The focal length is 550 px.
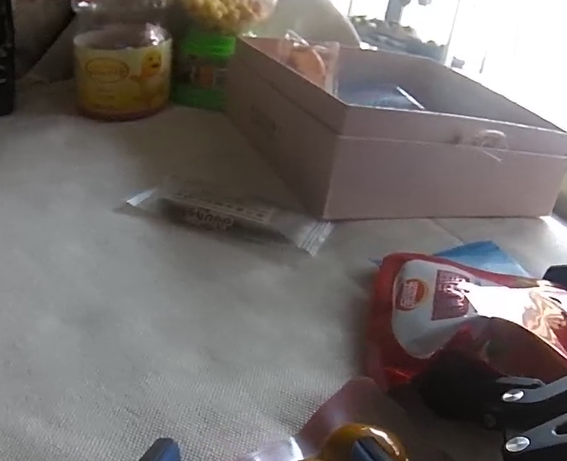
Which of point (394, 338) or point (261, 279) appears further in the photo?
point (261, 279)

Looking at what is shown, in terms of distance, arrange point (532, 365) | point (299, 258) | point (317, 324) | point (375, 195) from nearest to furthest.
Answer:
point (532, 365)
point (317, 324)
point (299, 258)
point (375, 195)

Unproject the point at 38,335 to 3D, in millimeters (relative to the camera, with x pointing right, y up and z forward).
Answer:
(-96, -38, 197)

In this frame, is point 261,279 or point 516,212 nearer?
point 261,279

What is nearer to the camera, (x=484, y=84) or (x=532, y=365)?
(x=532, y=365)

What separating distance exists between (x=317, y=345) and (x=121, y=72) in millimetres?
286

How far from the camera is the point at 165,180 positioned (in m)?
0.330

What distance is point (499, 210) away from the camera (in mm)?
363

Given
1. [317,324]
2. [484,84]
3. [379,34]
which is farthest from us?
[379,34]

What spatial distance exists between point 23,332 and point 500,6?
96.59 inches

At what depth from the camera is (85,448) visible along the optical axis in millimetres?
156

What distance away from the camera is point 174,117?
436 mm

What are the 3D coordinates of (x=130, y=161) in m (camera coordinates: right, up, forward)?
(-0.099, 0.047, 0.351)

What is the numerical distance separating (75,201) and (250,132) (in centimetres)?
15.5

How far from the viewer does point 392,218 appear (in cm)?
33.0

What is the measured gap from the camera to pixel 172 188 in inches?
12.61

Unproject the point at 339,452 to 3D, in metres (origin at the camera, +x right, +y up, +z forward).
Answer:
(0.017, -0.065, 0.152)

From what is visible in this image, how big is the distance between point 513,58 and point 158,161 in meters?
2.490

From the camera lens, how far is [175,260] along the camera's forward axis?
259 mm

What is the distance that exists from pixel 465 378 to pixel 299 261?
0.368 feet

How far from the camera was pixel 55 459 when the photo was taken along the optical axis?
0.490ft

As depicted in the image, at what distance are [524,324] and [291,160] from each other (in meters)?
0.188

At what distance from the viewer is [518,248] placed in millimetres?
333
